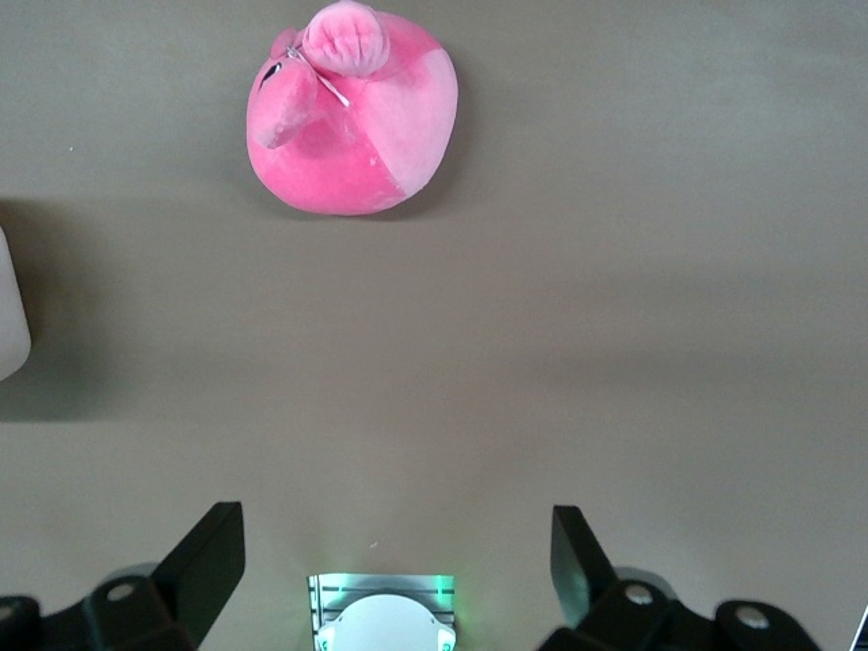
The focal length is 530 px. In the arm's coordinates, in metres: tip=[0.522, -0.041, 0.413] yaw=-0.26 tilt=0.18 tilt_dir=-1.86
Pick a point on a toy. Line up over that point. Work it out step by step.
Toy: pixel (354, 101)
Spot straight below the gripper: (424, 269)
Error right in the picture ≈ -0.044 m
Error up in the picture ≈ 0.150 m
Picture right, in the arm's axes = (cos(yaw), sin(yaw)) = (cos(-0.26), sin(-0.26)) = (0.966, -0.257)
Picture up, in the arm's axes = (-sin(yaw), cos(yaw)) = (0.257, 0.966)
Move = error right · picture right + error up · picture up = -0.044 · (0.966, -0.257) + 0.150 · (0.257, 0.966) = (-0.004, 0.156) m
New position = tip + move = (0.522, -0.041) + (-0.004, 0.156) = (0.518, 0.115) m
Length of the move = √((-0.004)² + 0.156²) = 0.156 m
Lined up already (within 0.02 m)? 0.156 ≥ 0.02, so no
